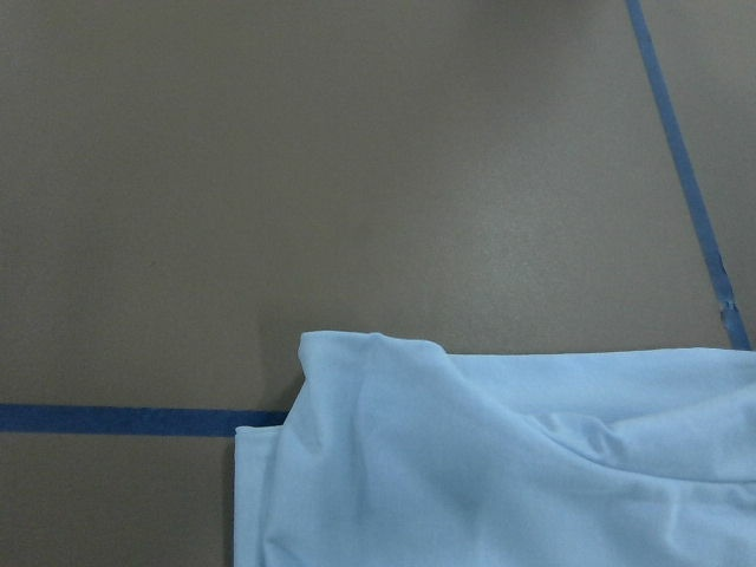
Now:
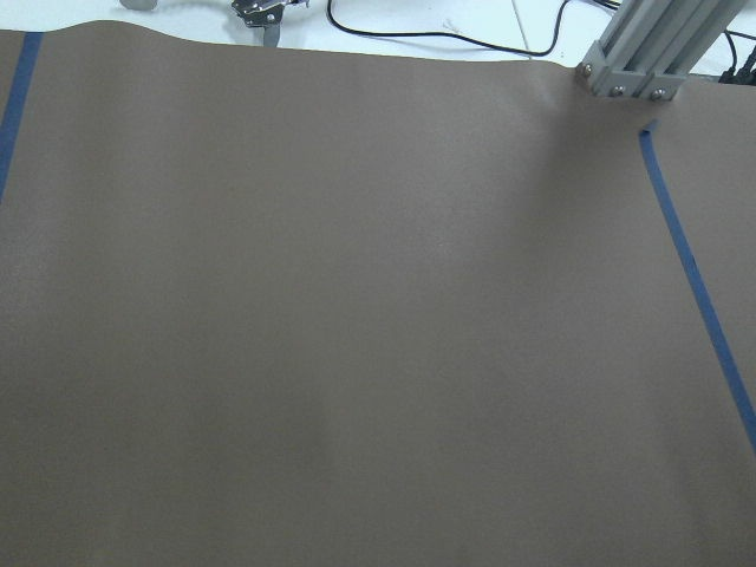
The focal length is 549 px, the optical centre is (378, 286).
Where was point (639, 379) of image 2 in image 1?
[574, 123]
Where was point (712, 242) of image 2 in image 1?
[675, 27]
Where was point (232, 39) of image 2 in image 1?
out of view
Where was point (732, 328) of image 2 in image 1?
[683, 97]
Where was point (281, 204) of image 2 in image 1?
out of view
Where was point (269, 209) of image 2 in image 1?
out of view
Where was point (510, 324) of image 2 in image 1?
[448, 64]
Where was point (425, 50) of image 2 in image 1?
out of view
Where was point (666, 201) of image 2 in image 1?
out of view
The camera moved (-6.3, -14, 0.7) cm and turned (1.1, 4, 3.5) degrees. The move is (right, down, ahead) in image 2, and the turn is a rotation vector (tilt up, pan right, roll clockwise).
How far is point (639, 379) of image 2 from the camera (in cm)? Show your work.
Match in image 1: (574, 123)
Lens distortion: small
With the camera's turn undone = (574, 123) rotated by (-1.1, -4, -3.5) degrees = (521, 128)
Shift in y = 128 − 379 = -251 px
Pixels from centre = 128 − 286 = -158 px
Depth = (focal length × move down − pixels from centre × move ahead) / shift = (549 × (-14) − (-158) × 0.7) / (-251) = (-7686 − (-110.6)) / (-251) = -7575.4 / (-251) = 30.2 cm
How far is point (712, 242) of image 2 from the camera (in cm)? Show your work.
Match in image 1: (675, 27)
Lens distortion: small
With the camera's turn undone = (675, 27) rotated by (-1.1, -4, -3.5) degrees = (610, 32)
Shift in y = 32 − 242 = -210 px
Pixels from centre = 32 − 286 = -254 px
Depth = (focal length × move down − pixels from centre × move ahead) / shift = (549 × (-14) − (-254) × 0.7) / (-210) = (-7686 − (-177.8)) / (-210) = -7508.2 / (-210) = 35.8 cm
